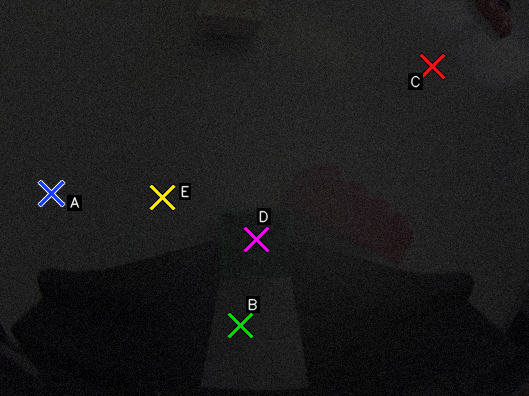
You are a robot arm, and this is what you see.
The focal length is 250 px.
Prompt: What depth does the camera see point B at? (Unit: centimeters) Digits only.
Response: 13.6

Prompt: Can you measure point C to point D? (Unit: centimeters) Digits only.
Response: 17.5

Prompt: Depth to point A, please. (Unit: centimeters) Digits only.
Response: 11.3

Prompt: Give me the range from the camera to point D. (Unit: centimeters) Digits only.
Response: 10.6

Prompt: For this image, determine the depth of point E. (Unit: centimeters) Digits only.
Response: 12.3

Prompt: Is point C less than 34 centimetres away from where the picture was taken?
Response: yes

